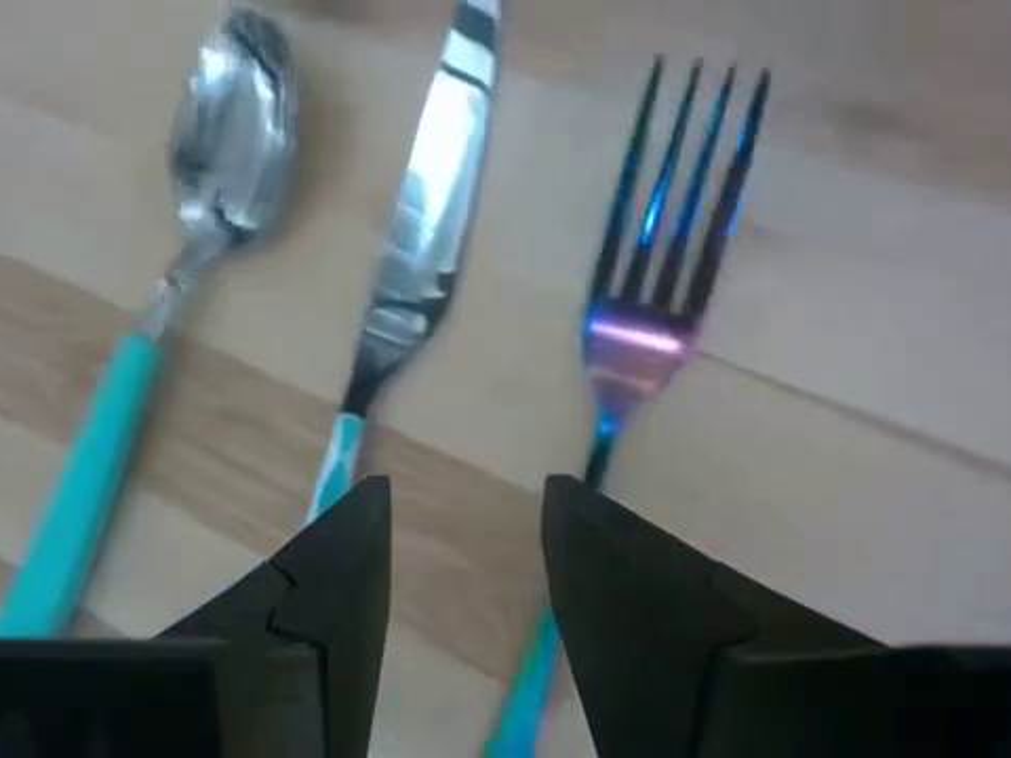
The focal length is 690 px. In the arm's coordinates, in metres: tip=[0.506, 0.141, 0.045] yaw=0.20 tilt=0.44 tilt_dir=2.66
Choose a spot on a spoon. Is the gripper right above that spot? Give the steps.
Spoon: pixel (234, 135)
Spot straight below the gripper: (527, 447)
Gap right in the picture ≈ -0.068 m
Gap up in the picture ≈ 0.072 m
Picture right, in the arm's axes = (cos(yaw), sin(yaw)) = (cos(0.20), sin(0.20)) = (0.980, 0.199)
Picture up, in the arm's axes = (-sin(yaw), cos(yaw)) = (-0.199, 0.980)
Move = gap right · picture right + gap up · picture up = -0.068 · (0.980, 0.199) + 0.072 · (-0.199, 0.980) = (-0.081, 0.057) m
New position = tip + move = (0.506, 0.141) + (-0.081, 0.057) = (0.425, 0.198) m
Distance to move = √((-0.081)² + 0.057²) = 0.099 m
Lined up (within 0.02 m)? 0.099 ≥ 0.02, so no
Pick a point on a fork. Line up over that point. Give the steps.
Fork: pixel (641, 323)
Spot straight below the gripper: (527, 447)
Gap right in the picture ≈ 0.024 m
Gap up in the picture ≈ 0.029 m
Picture right, in the arm's axes = (cos(yaw), sin(yaw)) = (cos(0.20), sin(0.20)) = (0.980, 0.199)
Picture up, in the arm's axes = (-sin(yaw), cos(yaw)) = (-0.199, 0.980)
Move = gap right · picture right + gap up · picture up = 0.024 · (0.980, 0.199) + 0.029 · (-0.199, 0.980) = (0.018, 0.033) m
New position = tip + move = (0.506, 0.141) + (0.018, 0.033) = (0.524, 0.174) m
Distance to move = √(0.018² + 0.033²) = 0.038 m
Already lined up (within 0.02 m)? 0.038 ≥ 0.02, so no
